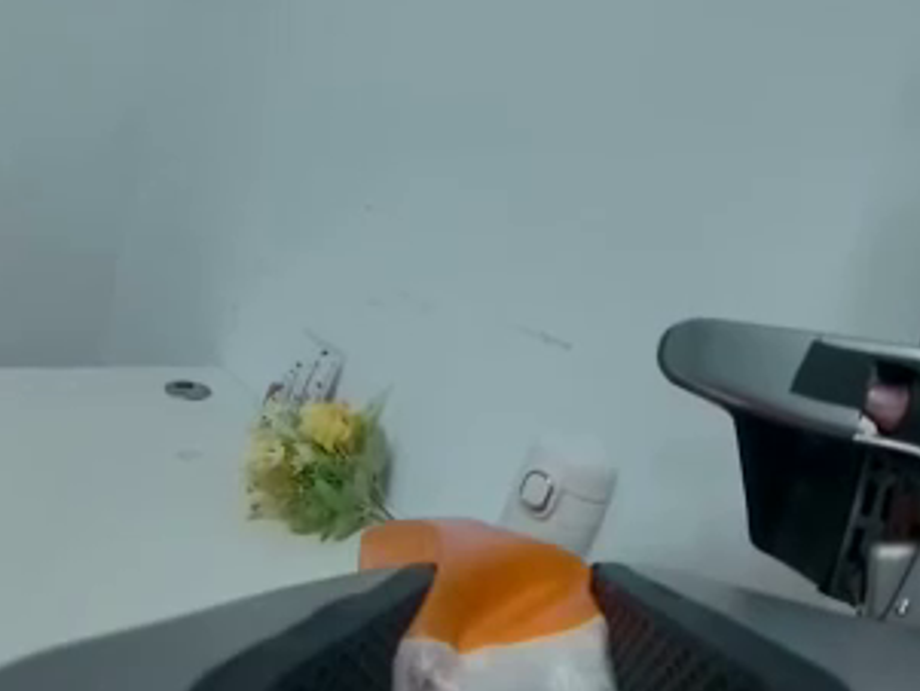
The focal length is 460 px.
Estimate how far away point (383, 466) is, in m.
0.480
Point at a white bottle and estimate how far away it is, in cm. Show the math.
Position in the image: (563, 481)
Opposite edges: (518, 474), (607, 507)
Size in the image = sqrt((607 - 518)^2 + (507 - 474)^2) = 95 px
Actual size ≈ 5.8 cm
Depth = focal length * actual size / size in the image = 460 * 5.8 / 95 = 28.1 cm
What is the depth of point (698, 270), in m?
0.344
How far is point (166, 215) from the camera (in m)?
0.800
